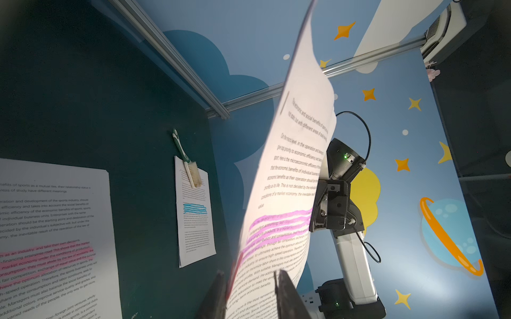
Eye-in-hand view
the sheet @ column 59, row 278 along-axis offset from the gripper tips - 9 cm
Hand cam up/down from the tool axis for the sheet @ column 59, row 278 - down
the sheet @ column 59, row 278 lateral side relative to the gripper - left
